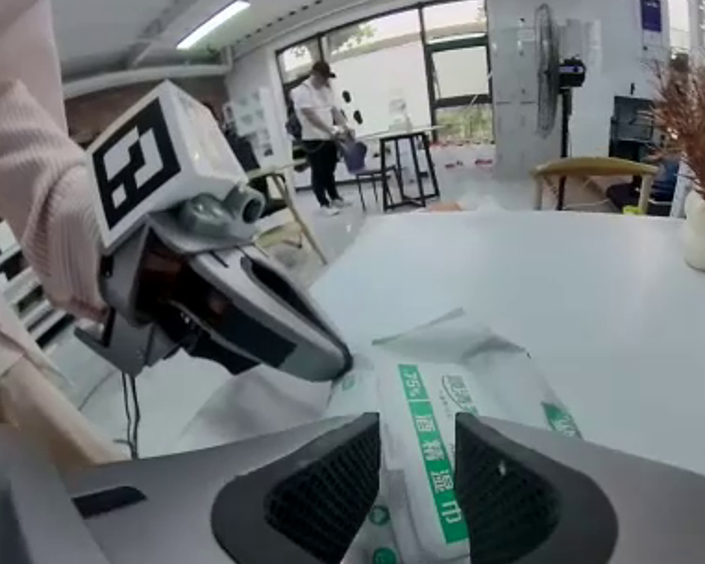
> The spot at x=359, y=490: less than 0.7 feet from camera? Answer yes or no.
yes
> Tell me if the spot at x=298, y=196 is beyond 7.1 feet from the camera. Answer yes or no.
yes
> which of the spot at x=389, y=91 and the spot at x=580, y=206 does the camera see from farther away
the spot at x=389, y=91
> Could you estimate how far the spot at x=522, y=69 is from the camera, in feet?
7.6 feet
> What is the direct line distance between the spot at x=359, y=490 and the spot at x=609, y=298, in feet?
0.8 feet
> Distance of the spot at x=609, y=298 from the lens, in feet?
0.6 feet
